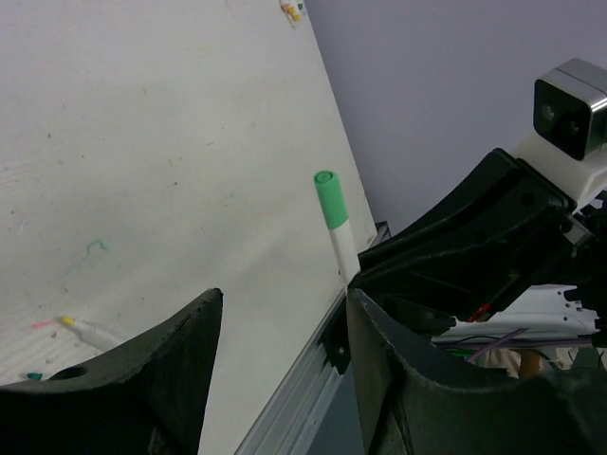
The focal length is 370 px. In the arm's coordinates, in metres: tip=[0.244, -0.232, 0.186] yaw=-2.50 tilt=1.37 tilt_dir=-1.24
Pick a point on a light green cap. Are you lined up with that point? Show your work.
Light green cap: at (327, 184)
Spot straight below the gripper: (72, 320)
Gap right in the picture ~ 0.016 m
Gap up in the picture ~ 0.053 m
Picture right, in the arm's axes = (cos(yaw), sin(yaw)) = (cos(-2.50), sin(-2.50)) = (-0.801, -0.598)
Picture up, in the arm's axes = (-sin(yaw), cos(yaw)) = (0.598, -0.801)
Move = gap right * picture right + gap up * picture up = 0.016 * (-0.801, -0.598) + 0.053 * (0.598, -0.801) = (0.019, -0.052) m
Goal = tip + move = (0.244, -0.232) + (0.019, -0.052) = (0.263, -0.284) m
Length of the move = sqrt(0.019**2 + (-0.052)**2) = 0.055 m
Lined up (within 0.02 m)? 0.055 >= 0.02, so no
